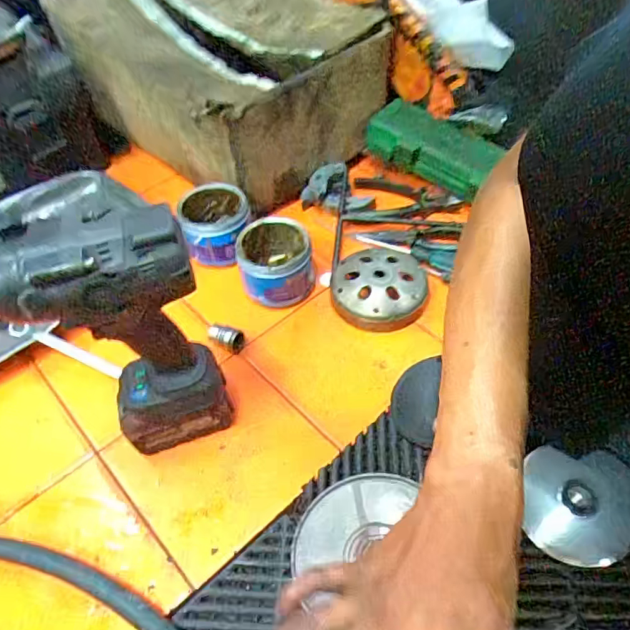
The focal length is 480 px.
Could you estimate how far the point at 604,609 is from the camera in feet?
1.314

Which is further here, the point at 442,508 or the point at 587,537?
the point at 587,537

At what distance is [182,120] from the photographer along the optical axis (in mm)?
713

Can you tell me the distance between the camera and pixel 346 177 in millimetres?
799

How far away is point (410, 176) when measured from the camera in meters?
0.782

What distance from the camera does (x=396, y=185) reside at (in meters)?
0.805

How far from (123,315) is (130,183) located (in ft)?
2.065

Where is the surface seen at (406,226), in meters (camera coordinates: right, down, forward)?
(0.141, -0.132, 0.737)

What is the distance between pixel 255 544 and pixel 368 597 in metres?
0.249

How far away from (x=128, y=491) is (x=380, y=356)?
12.98 inches

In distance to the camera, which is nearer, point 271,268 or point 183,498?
point 183,498

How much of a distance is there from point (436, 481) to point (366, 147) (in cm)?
67.2

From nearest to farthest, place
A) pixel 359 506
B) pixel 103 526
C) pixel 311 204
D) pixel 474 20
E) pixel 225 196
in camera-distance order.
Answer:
pixel 359 506
pixel 103 526
pixel 474 20
pixel 225 196
pixel 311 204

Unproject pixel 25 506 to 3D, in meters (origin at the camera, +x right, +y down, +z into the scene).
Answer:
(-0.313, 0.208, 0.518)

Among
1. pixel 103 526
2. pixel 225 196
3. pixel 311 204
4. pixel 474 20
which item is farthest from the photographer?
pixel 311 204

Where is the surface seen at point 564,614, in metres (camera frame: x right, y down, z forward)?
(0.228, 0.273, 0.408)

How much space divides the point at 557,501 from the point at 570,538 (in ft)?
0.113

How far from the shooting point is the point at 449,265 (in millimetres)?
678

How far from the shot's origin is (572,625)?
1.321 feet

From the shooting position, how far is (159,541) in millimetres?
481

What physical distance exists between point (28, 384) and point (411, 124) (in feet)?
2.188

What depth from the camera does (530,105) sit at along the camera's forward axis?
2.276 ft

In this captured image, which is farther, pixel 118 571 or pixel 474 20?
pixel 474 20
